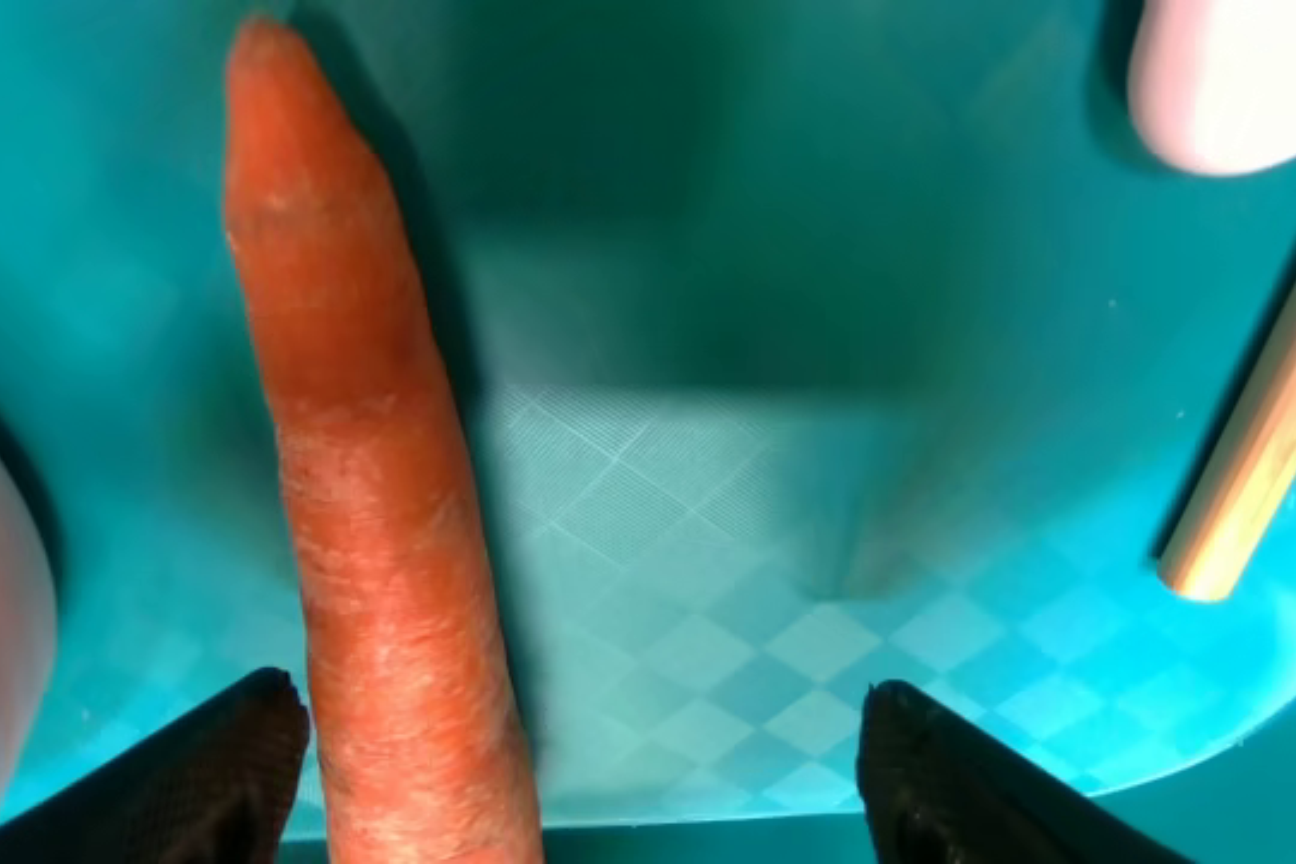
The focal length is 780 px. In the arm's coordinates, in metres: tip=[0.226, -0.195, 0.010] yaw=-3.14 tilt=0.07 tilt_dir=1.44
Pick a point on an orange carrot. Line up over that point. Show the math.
Orange carrot: at (423, 747)
Going straight down, the gripper lands at: (577, 621)
Error right in the picture: about -0.017 m
Error up in the picture: about 0.001 m
Picture right, in the arm's axes = (cos(yaw), sin(yaw)) = (cos(-3.14), sin(-3.14)) = (-1.000, -0.002)
Picture up, in the arm's axes = (-sin(yaw), cos(yaw)) = (0.002, -1.000)
Move = error right * picture right + error up * picture up = -0.017 * (-1.000, -0.002) + 0.001 * (0.002, -1.000) = (0.017, -0.001) m
Goal = tip + move = (0.226, -0.195) + (0.017, -0.001) = (0.243, -0.196) m
Distance to move = sqrt(0.017^2 + (-0.001)^2) = 0.017 m
Already lined up (within 0.02 m)? 0.017 < 0.02, so yes
